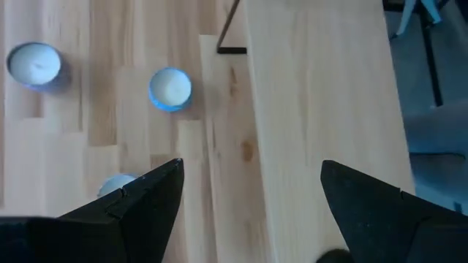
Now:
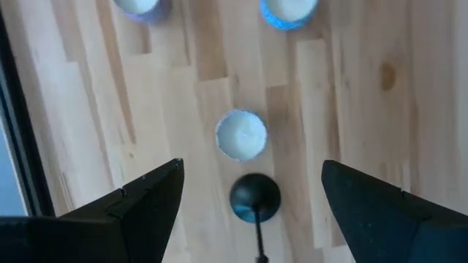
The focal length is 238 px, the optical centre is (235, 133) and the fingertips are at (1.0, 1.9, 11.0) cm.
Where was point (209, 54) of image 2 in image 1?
[101, 124]
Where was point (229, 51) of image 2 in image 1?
[120, 123]
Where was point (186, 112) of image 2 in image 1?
[70, 175]
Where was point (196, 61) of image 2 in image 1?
[88, 129]
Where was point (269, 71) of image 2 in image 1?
[154, 142]
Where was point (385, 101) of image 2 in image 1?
[247, 169]
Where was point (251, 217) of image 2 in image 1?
out of view
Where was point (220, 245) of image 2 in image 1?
out of view
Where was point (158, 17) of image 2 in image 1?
[55, 88]
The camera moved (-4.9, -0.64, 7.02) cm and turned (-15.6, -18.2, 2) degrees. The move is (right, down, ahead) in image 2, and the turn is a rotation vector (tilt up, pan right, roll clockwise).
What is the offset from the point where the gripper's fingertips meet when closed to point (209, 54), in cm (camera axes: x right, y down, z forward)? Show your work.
Match in image 1: (101, 124)
Lens distortion: small
Corrected for the turn = (101, 124) rotated by (15.6, 18.2, -2) degrees = (183, 64)
Shift in x = 183 - 209 = -26 px
Pixels from centre = 183 - 235 = -52 px
Depth = (focal length * move right - pixels from centre * move ahead) / shift = (238 * (-4.9) - (-52) * 7.02) / (-26) = (-1166.2 - (-365.04)) / (-26) = -801.16 / (-26) = 30.8 cm
Right of the camera = (x - centre x) * depth / focal length = (209 - 235) * 30.8 / 238 = -3.4 cm
Down from the camera = (y - centre y) * depth / focal length = (54 - 133) * 30.8 / 238 = -10.2 cm
Offset = (right, down, depth) - fingertips = (-3.4, -10.2, 30.8) - (1.0, 1.9, 11.0) = (-4.4, -12.1, 19.8) cm
Between the fingers? no
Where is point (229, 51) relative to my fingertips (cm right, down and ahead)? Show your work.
Match in image 1: (120, 123)
Lens distortion: small
Corrected for the turn = (120, 123) rotated by (15.6, 18.2, -2) degrees = (199, 62)
Shift in x = 199 - 229 = -30 px
Pixels from centre = 199 - 235 = -36 px
Depth = (focal length * move right - pixels from centre * move ahead) / shift = (238 * (-4.9) - (-36) * 7.02) / (-30) = (-1166.2 - (-252.72)) / (-30) = -913.48 / (-30) = 30.4 cm
Right of the camera = (x - centre x) * depth / focal length = (229 - 235) * 30.4 / 238 = -0.8 cm
Down from the camera = (y - centre y) * depth / focal length = (51 - 133) * 30.4 / 238 = -10.5 cm
Offset = (right, down, depth) - fingertips = (-0.8, -10.5, 30.4) - (1.0, 1.9, 11.0) = (-1.8, -12.4, 19.4) cm
Between the fingers? no
